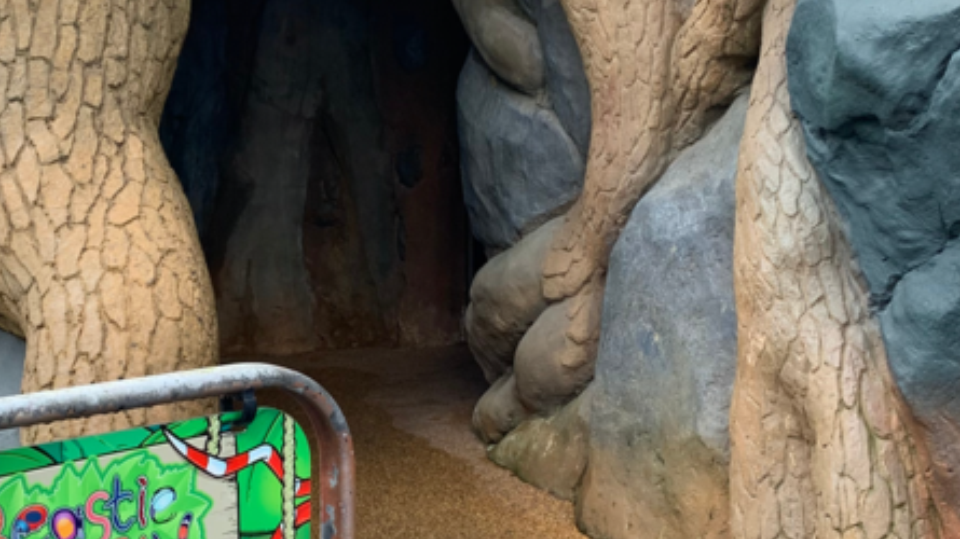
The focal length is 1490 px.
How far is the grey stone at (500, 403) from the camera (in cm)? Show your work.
Edge pixels: (472, 428), (518, 392)
Physical size ~ 21.7 cm
Size in the image = sqrt((518 - 472)**2 + (428 - 392)**2) = 58 px
Distance = focal length * physical size / size in the image = 1490 * 21.7 / 58 = 557.5 cm
